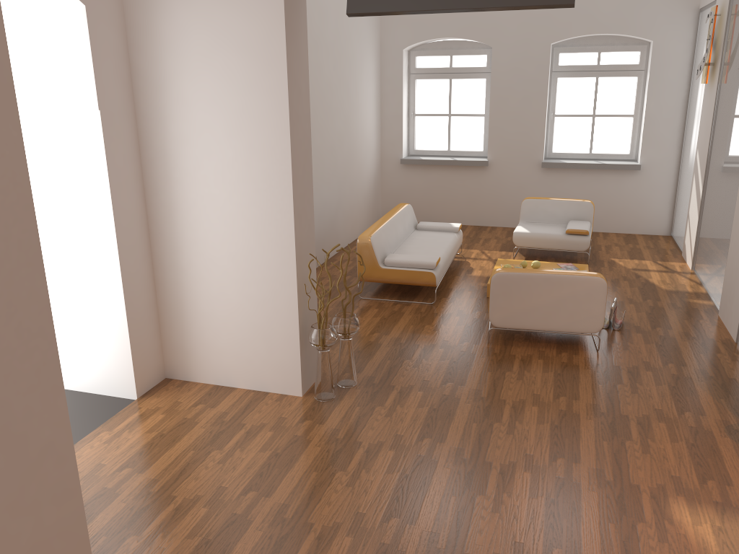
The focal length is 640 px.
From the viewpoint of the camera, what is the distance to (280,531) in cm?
319

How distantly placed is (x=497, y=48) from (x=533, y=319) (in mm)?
5262

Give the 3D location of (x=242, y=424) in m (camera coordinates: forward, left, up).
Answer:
(4.20, 0.84, -0.97)

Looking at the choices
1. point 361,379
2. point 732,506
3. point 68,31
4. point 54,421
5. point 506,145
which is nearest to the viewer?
point 54,421

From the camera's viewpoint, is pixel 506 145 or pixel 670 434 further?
pixel 506 145

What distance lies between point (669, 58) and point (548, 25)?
165 cm

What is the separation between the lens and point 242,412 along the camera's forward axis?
14.3 feet

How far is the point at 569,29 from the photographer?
8.74 m

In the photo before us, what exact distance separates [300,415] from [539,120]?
6500mm

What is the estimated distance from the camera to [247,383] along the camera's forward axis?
4.66 m

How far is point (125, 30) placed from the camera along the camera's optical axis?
4146 millimetres

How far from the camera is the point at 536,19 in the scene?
347 inches

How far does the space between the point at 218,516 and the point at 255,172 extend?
2103 mm

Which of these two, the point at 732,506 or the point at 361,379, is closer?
the point at 732,506

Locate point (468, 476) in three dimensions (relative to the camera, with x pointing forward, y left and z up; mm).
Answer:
(3618, -557, -1128)

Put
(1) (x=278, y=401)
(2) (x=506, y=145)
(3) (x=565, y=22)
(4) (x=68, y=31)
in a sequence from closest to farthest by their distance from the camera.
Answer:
(4) (x=68, y=31), (1) (x=278, y=401), (3) (x=565, y=22), (2) (x=506, y=145)

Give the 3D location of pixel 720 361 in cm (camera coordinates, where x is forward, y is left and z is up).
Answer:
(504, -277, -67)

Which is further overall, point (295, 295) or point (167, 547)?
point (295, 295)

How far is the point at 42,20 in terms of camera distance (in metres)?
3.90

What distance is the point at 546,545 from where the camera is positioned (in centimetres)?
307

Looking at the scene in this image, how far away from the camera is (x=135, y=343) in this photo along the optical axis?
14.7 feet

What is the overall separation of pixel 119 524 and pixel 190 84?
2653 mm

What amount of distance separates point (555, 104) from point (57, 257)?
7346mm
